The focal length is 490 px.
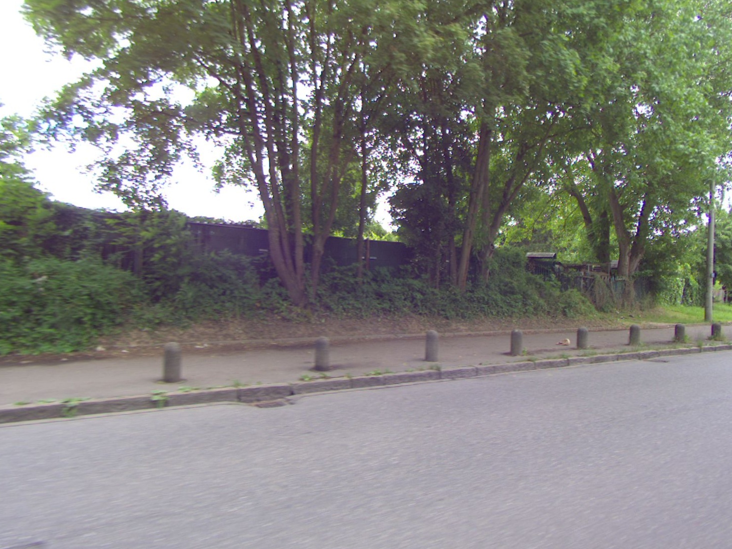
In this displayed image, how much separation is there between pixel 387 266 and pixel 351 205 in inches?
91.5

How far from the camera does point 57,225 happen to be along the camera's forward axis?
1053 cm

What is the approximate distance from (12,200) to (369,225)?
2271 centimetres

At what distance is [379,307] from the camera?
46.1 feet

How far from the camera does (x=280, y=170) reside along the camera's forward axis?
13.5 meters

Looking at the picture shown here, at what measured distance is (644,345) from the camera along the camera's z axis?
43.5 ft

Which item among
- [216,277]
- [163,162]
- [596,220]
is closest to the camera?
[216,277]

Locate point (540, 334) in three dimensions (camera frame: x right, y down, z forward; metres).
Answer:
(5.13, 1.69, 14.85)

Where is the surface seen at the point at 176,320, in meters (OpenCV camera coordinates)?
(-4.14, 0.96, 10.47)

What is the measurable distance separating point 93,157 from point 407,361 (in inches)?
404

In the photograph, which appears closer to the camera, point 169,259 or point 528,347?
point 169,259

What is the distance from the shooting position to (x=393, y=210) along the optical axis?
53.5 ft

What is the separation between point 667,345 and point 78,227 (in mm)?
15134

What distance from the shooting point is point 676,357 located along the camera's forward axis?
483 inches

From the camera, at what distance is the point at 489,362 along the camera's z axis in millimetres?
9651

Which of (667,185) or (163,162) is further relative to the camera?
(667,185)

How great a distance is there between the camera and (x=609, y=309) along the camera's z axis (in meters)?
24.0

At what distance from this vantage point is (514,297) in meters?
17.7

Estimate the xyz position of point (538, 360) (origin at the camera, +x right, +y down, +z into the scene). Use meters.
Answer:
(3.59, 1.74, 10.53)

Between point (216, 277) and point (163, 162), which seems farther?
point (163, 162)

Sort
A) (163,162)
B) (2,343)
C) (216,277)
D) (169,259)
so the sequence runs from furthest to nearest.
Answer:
(163,162) → (216,277) → (169,259) → (2,343)

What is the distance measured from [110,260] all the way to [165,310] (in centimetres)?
167

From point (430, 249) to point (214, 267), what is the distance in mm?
7704
